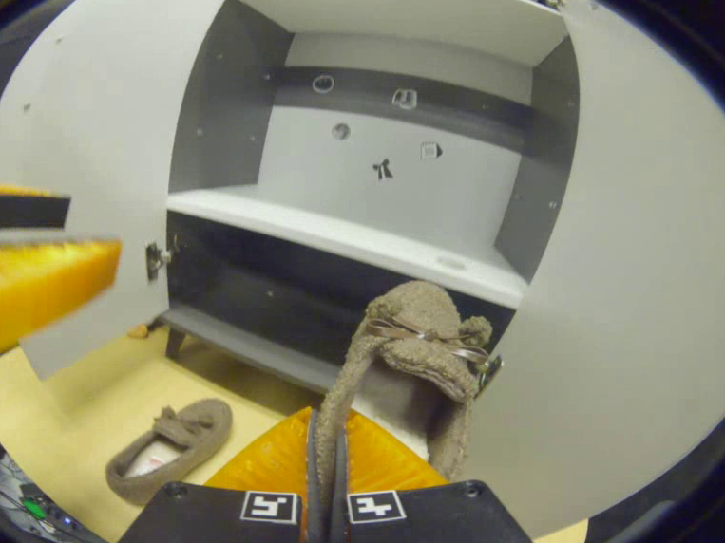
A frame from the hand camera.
[request] Estimate the distance between the camera and the point at (238, 294). Give it in centimetres.
[reply] 46.9
[request] Along the viewing direction, how far away is the point at (274, 346), in centimetres?
[reply] 36.9
[request] the depth at the point at (580, 363), in centimetres?
[reply] 16.4
[request] What distance separates the point at (228, 121) from the camera, in centimetres?
[reply] 42.4
